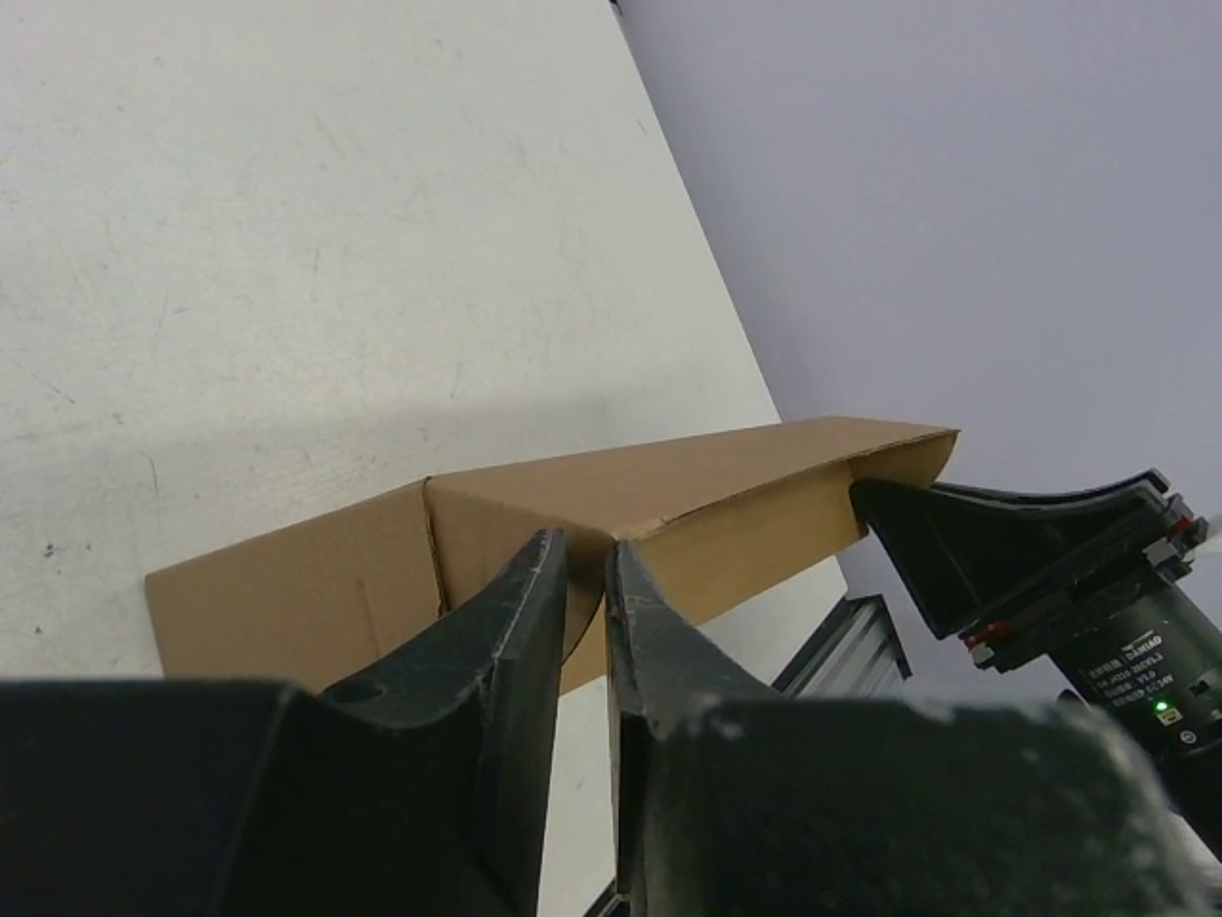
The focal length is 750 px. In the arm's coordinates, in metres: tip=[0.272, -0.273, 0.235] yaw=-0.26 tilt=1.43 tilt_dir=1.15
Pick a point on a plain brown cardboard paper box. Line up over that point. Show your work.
Plain brown cardboard paper box: pixel (443, 539)
Spot straight below the gripper: (358, 626)
Offset right in the image ≈ -0.003 m
Offset up in the image ≈ 0.014 m
Image right, in the arm's axes = (cos(yaw), sin(yaw)) = (cos(-0.26), sin(-0.26)) = (0.966, -0.257)
Image up, in the arm's axes = (-sin(yaw), cos(yaw)) = (0.257, 0.966)
Move = offset right × image right + offset up × image up = -0.003 × (0.966, -0.257) + 0.014 × (0.257, 0.966) = (0.001, 0.014) m
New position = tip + move = (0.272, -0.273) + (0.001, 0.014) = (0.273, -0.259) m
Length of the move = √(0.001² + 0.014²) = 0.014 m
Lined up before the move (within 0.02 m)? 0.014 < 0.02, so yes
